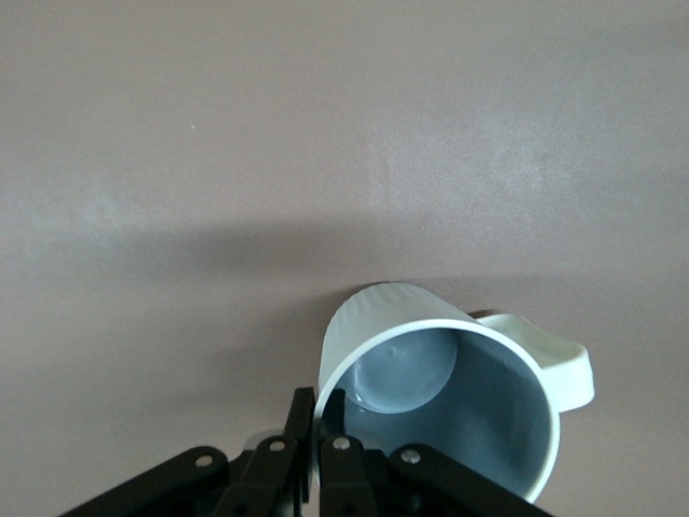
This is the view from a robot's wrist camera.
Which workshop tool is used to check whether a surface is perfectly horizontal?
A spirit level

distance camera the point at [121, 91]
Measure in inches. Just the number.
9.1

what depth is the cup at [452, 400] at
Measure in inches. Just the number.
8.4

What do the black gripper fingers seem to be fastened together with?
Metal screws or pins

what depth is the point at [610, 436] at
Measure in inches. Just the number.
9.4

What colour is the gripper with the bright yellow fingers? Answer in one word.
Black

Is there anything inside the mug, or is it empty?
The mug looks empty.

Distance of the point at [351, 291] from the lens? Measure in inches. Just the number.
9.3

